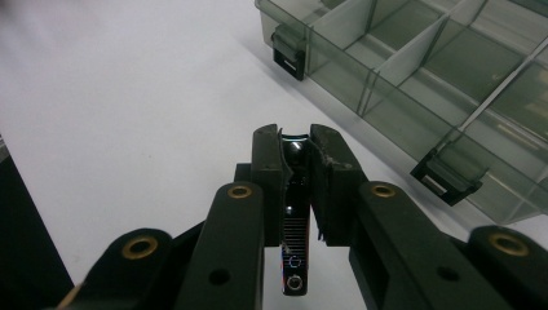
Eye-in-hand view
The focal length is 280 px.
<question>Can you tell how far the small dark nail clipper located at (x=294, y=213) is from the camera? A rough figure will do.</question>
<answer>102 mm</answer>
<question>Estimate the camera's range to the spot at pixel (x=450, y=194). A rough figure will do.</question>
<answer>143 mm</answer>
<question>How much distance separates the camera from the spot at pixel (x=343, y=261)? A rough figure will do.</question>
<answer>141 mm</answer>
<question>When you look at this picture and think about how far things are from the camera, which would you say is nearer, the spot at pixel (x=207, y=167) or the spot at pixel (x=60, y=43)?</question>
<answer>the spot at pixel (x=207, y=167)</answer>
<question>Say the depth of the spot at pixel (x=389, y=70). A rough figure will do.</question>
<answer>155 mm</answer>
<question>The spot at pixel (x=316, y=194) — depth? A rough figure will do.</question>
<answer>94 mm</answer>
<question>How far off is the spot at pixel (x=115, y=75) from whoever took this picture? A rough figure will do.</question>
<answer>207 mm</answer>
